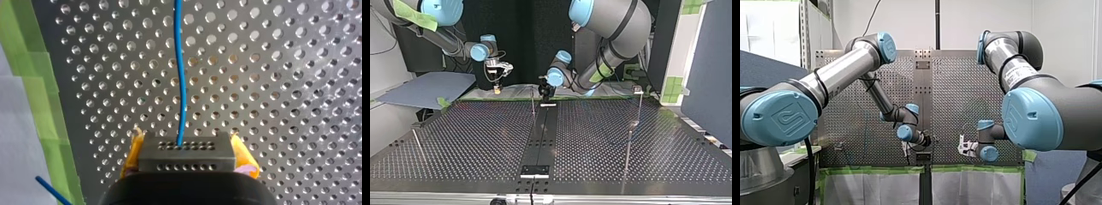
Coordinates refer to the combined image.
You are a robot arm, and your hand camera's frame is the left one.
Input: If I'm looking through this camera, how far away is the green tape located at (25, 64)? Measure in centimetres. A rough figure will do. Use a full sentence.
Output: The green tape located at (25, 64) lies at roughly 28 cm from the camera.
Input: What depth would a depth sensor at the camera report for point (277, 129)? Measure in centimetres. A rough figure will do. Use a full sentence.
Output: The range from the camera to point (277, 129) is 27 cm.
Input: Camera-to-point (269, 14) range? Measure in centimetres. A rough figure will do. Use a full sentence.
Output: Relative to the camera, point (269, 14) sits at a depth of 23 cm.
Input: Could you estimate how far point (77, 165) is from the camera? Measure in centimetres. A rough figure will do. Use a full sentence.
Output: The distance between the lens and point (77, 165) is 33 cm.
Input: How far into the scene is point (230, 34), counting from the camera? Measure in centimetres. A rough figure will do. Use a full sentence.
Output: The image puts point (230, 34) at a depth of 24 cm.
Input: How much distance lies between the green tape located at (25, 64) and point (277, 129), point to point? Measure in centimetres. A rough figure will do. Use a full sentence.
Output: The segment joining the green tape located at (25, 64) and point (277, 129) has a length of 28 cm.
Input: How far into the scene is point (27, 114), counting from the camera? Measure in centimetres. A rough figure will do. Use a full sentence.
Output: Point (27, 114) has a depth from the camera of 31 cm.
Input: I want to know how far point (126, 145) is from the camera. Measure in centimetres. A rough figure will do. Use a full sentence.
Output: Point (126, 145) is at a depth of 31 cm.
